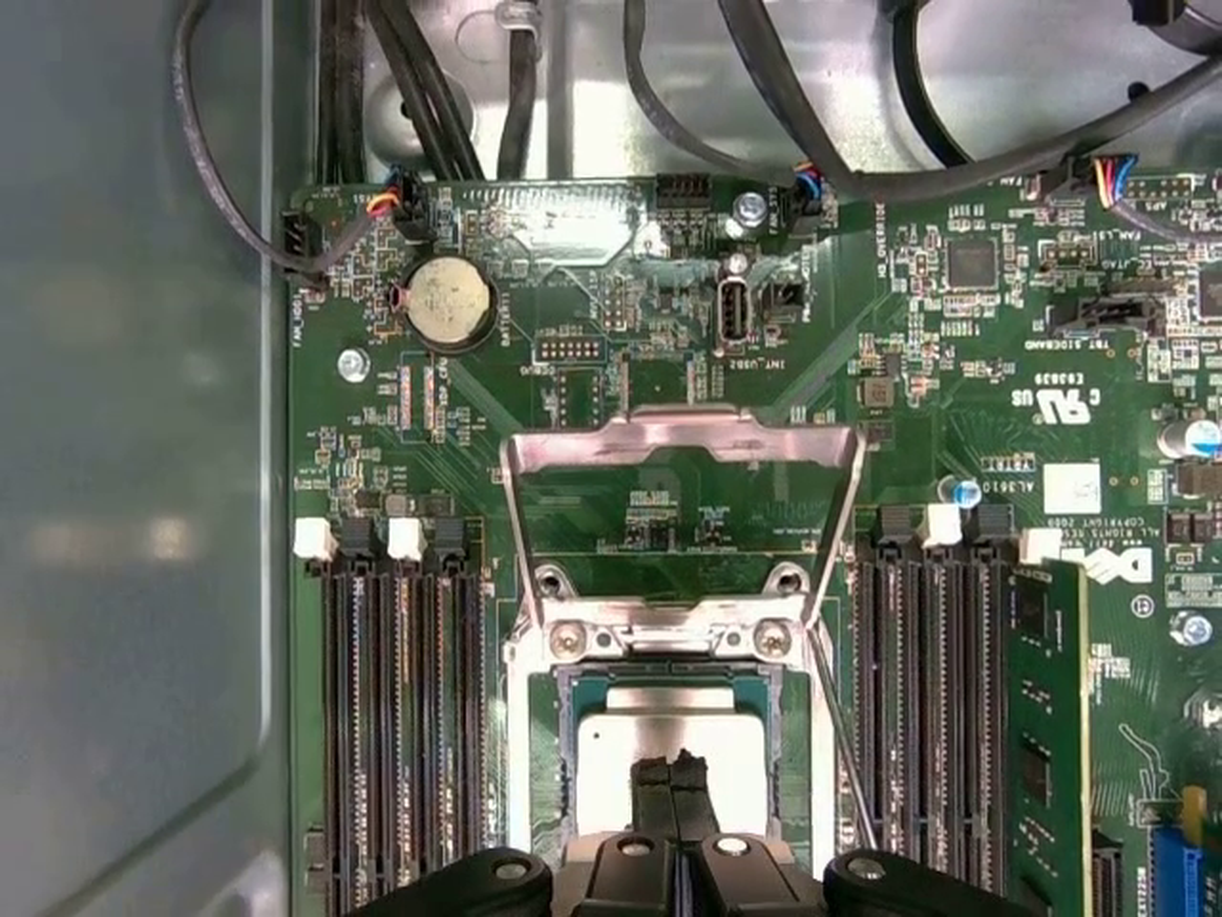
[request] How far from the camera would you say the cpu cover is? A rough figure will do.
[reply] 0.13 m
[request] For the coin battery, is its width over 0.05 m? Reply YES or NO.
[reply] NO
[request] I want to know how far the coin battery is from the camera. A rough figure will do.
[reply] 0.17 m
